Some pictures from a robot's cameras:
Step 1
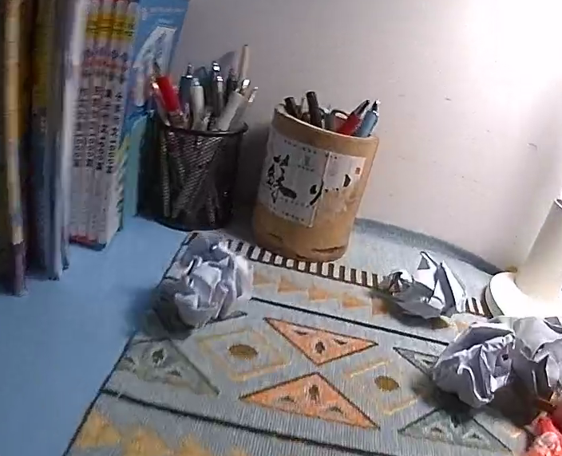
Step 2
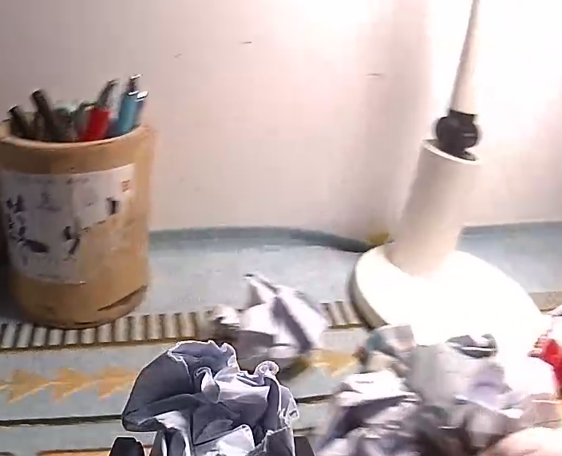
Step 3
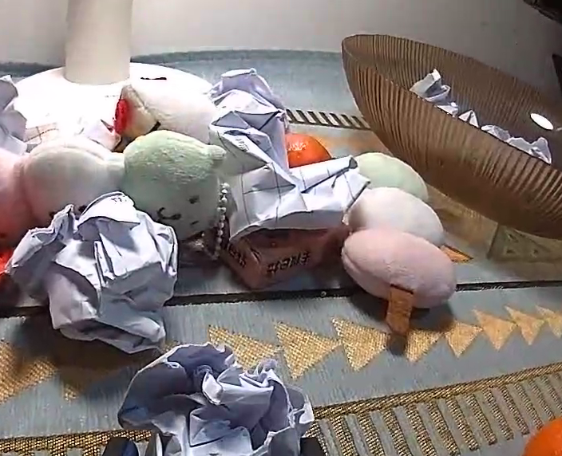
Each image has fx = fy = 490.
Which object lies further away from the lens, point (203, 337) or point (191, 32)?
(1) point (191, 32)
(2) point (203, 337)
(1)
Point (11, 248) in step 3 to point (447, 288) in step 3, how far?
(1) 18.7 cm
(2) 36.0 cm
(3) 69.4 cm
(1)
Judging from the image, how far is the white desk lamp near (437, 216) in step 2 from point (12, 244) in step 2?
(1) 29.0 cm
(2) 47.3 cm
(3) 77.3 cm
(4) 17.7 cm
(1)
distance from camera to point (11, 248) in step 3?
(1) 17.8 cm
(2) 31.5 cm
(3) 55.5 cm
(1)
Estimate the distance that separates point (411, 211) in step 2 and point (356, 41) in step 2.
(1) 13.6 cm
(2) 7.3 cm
(1)
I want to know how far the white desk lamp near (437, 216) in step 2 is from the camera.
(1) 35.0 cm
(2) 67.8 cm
(1)
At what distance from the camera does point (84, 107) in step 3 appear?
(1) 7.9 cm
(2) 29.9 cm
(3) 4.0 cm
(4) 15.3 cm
(2)
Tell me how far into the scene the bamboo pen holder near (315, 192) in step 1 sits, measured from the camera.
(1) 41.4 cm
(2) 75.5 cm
(1)
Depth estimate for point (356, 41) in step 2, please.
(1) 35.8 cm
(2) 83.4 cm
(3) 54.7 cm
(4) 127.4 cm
(1)
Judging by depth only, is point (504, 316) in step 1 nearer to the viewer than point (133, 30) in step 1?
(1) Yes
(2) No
(2)
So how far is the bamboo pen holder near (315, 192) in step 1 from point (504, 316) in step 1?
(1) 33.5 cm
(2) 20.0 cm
(2)
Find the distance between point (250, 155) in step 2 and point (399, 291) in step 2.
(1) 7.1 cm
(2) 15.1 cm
(2)
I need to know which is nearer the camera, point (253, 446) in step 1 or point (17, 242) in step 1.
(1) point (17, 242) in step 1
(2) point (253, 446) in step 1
(2)
